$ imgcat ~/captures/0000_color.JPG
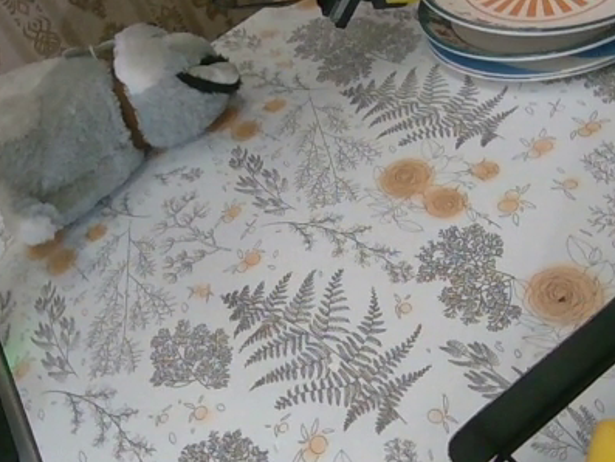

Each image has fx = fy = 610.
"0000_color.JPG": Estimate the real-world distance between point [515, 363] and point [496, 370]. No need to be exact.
Approximately 1 cm
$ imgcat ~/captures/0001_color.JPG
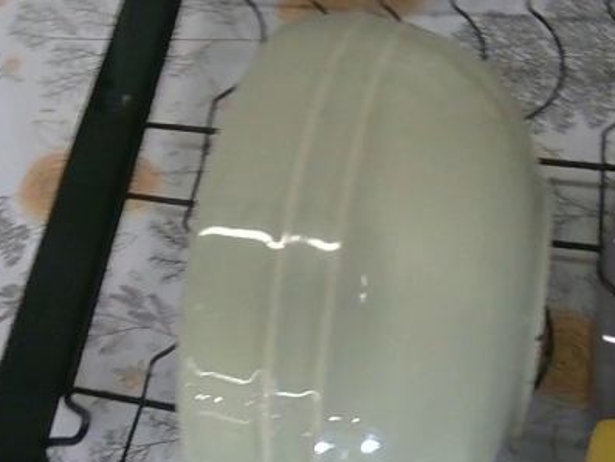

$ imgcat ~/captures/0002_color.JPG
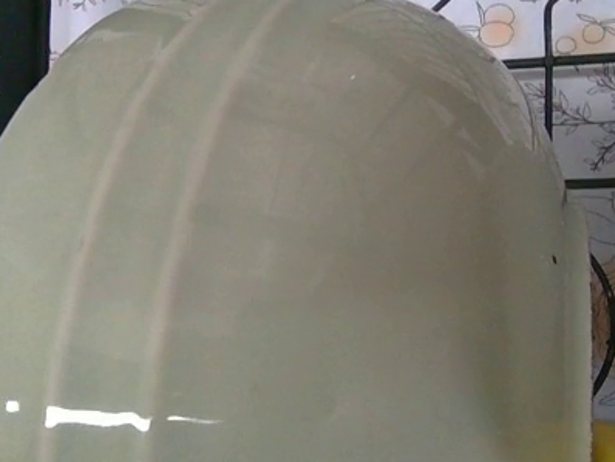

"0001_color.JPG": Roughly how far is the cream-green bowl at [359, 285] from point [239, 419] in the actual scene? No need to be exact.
Approximately 4 cm
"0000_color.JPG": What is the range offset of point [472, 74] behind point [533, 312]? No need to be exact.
Approximately 14 cm
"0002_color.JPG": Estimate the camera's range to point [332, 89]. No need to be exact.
Approximately 7 cm
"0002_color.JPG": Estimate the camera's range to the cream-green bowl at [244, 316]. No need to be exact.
Approximately 6 cm
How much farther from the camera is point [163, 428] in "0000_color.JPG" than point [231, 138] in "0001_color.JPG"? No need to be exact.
25 cm
